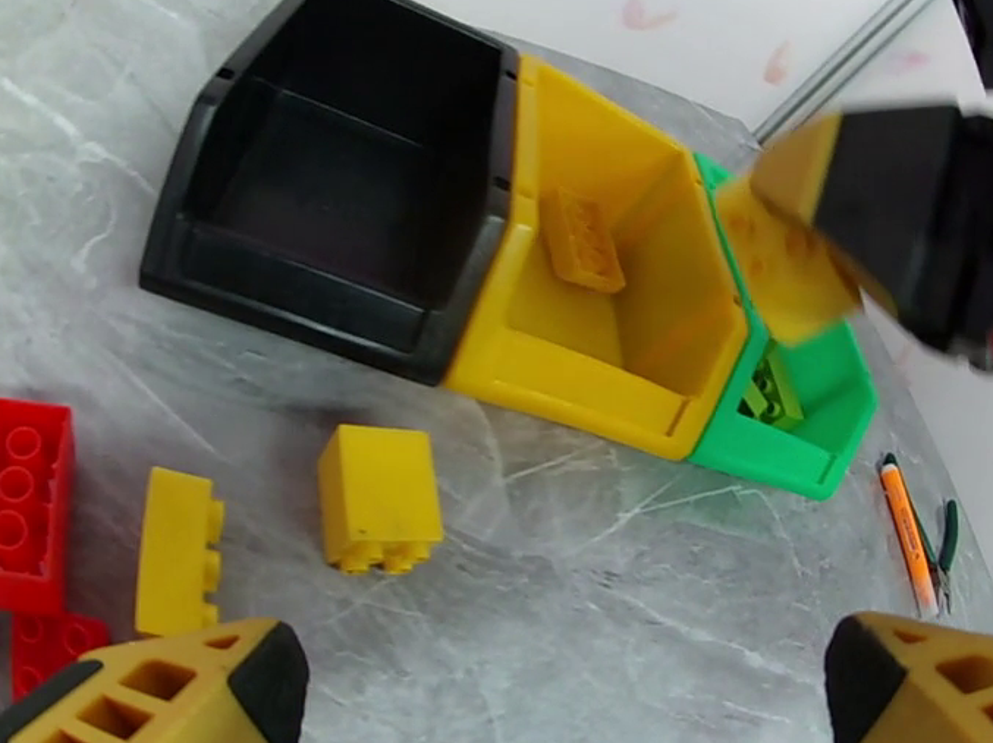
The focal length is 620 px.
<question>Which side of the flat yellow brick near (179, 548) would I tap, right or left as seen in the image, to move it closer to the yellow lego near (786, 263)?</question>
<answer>left</answer>
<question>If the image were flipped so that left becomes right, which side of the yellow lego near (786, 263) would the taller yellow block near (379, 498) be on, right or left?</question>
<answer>right</answer>
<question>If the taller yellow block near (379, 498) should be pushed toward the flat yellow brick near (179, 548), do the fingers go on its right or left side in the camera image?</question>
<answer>right</answer>
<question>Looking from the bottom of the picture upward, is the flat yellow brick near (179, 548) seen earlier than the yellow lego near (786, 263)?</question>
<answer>yes</answer>
